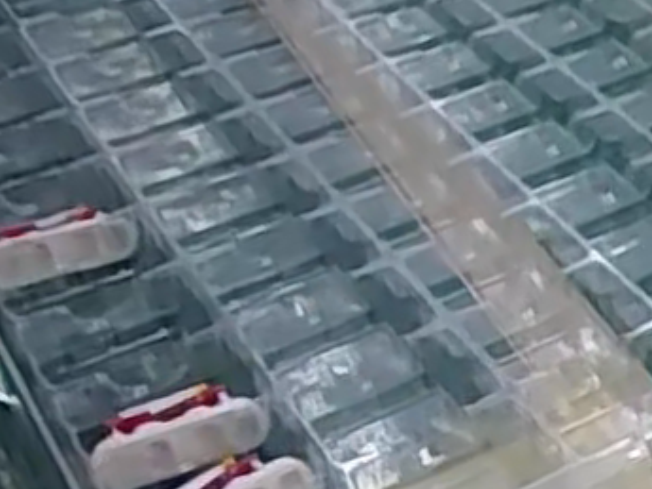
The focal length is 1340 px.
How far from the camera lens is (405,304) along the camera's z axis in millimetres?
555

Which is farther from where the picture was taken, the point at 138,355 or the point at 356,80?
the point at 356,80

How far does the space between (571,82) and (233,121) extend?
0.545ft

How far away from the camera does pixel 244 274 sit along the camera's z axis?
1.875 ft

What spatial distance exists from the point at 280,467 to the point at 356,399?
0.061 m

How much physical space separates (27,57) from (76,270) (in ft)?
0.513

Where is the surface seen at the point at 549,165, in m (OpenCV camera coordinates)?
(0.105, -0.037, 0.625)

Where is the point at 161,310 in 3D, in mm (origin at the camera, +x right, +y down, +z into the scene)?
(-66, 27, 559)

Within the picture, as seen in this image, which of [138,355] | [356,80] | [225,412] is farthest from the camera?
[356,80]

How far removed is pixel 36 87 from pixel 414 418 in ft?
0.929

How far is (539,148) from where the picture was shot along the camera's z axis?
635 millimetres

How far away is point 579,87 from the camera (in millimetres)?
655

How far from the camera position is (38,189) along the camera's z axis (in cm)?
62.4

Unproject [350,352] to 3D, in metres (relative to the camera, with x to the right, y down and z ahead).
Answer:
(0.010, 0.043, 0.541)

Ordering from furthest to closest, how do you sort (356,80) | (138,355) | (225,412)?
(356,80)
(138,355)
(225,412)

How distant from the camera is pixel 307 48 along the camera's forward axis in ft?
2.288

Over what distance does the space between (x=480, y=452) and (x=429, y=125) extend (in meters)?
0.190

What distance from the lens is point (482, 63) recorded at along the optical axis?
0.692 metres

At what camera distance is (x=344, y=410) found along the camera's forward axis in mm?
517

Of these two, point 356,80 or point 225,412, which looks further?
point 356,80

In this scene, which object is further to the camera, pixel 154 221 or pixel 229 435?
pixel 154 221

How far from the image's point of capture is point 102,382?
0.520 meters

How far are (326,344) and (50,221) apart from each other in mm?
136
